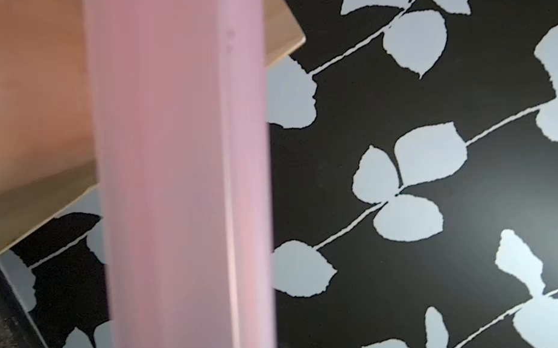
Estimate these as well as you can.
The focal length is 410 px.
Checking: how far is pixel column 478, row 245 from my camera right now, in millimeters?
596 mm
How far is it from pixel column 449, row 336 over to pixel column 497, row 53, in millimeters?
362 mm
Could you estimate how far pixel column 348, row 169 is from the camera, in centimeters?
58.2 cm
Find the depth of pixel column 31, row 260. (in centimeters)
60.8 cm
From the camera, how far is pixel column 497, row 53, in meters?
0.555 m
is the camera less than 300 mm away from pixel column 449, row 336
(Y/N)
N
